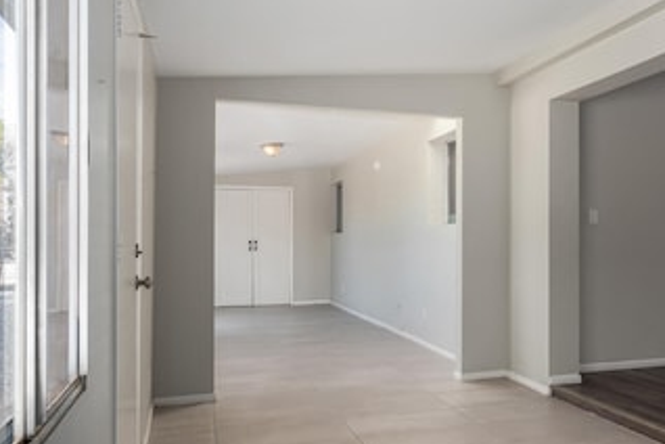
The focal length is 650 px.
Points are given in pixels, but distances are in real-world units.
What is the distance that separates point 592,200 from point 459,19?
194cm

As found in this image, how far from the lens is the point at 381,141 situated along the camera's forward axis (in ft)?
25.6

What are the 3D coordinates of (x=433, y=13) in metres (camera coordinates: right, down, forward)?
(0.58, -1.17, 3.63)

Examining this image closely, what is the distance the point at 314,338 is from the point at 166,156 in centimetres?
314

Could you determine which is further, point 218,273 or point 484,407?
point 218,273

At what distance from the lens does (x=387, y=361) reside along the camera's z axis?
18.8 feet

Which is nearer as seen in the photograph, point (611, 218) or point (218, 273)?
point (611, 218)

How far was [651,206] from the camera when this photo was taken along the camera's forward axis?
491 centimetres

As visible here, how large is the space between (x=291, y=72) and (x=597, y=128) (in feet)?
7.75

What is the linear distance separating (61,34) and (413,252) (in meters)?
5.54

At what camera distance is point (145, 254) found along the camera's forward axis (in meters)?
3.73

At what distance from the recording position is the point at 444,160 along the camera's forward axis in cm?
642

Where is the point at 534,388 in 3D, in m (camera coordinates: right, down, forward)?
(1.48, 1.21, 4.52)

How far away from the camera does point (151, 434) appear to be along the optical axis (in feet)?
12.6

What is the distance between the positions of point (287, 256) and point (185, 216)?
6.02 metres

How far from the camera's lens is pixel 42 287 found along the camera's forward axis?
1367 millimetres

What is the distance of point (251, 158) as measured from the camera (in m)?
9.06

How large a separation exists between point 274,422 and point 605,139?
3.21m

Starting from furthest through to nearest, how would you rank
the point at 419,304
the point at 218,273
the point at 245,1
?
the point at 218,273 → the point at 419,304 → the point at 245,1

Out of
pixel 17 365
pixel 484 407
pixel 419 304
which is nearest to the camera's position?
pixel 17 365

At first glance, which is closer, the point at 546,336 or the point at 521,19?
the point at 521,19

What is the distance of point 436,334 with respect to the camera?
6.22m

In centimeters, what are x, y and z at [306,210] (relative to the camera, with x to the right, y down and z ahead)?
(-38, -18, 1059)
